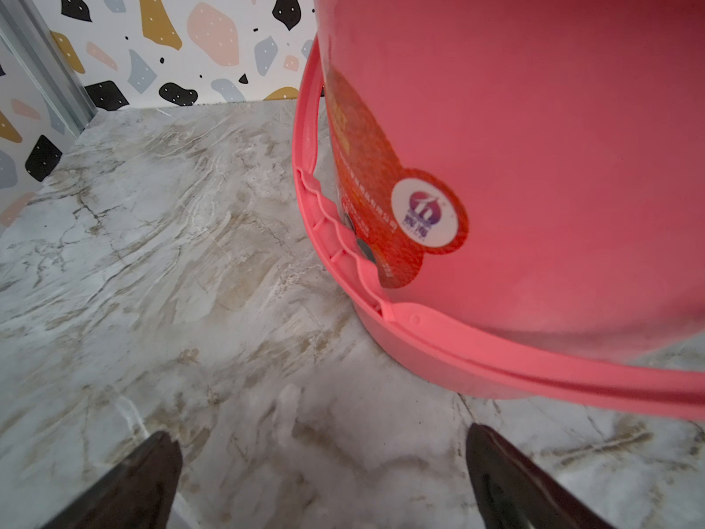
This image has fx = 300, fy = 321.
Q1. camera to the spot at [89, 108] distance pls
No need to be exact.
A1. Roughly 15 inches from the viewpoint.

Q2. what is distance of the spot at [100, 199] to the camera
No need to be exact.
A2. Looks like 10 inches.

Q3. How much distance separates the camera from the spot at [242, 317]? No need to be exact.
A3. Close to 7 inches.

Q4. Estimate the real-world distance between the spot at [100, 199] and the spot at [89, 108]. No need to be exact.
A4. I get 8 inches.

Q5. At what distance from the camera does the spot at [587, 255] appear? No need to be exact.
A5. Somewhere near 3 inches.

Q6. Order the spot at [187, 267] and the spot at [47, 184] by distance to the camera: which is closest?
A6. The spot at [187, 267] is nearer.

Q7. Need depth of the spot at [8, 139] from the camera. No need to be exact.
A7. Depth: 11 inches.

